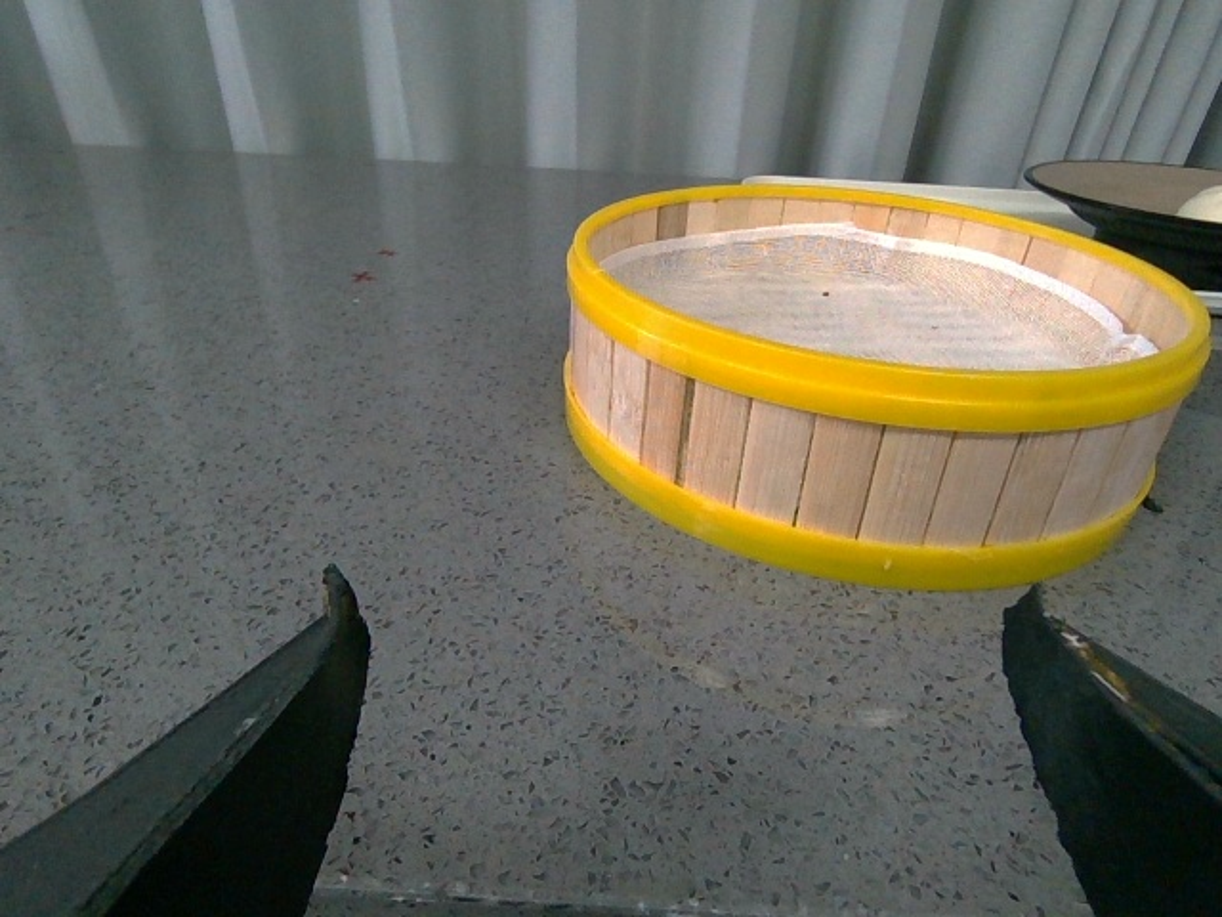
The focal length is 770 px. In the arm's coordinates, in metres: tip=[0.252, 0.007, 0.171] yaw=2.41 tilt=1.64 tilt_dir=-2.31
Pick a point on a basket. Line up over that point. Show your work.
Basket: at (881, 478)
Spot straight below the gripper: below the picture
Error right in the picture ≈ 0.063 m
Error up in the picture ≈ 0.097 m
Picture right, in the arm's axes = (cos(yaw), sin(yaw)) = (cos(2.41), sin(2.41)) = (-0.744, 0.668)
Picture up, in the arm's axes = (-sin(yaw), cos(yaw)) = (-0.668, -0.744)
Move = error right * picture right + error up * picture up = 0.063 * (-0.744, 0.668) + 0.097 * (-0.668, -0.744) = (-0.112, -0.030) m
Target = tip + move = (0.252, 0.007) + (-0.112, -0.030) = (0.140, -0.023) m
Length of the move = sqrt((-0.112)^2 + (-0.030)^2) = 0.116 m
Lined up before the move (within 0.02 m)? 0.116 >= 0.02, so no
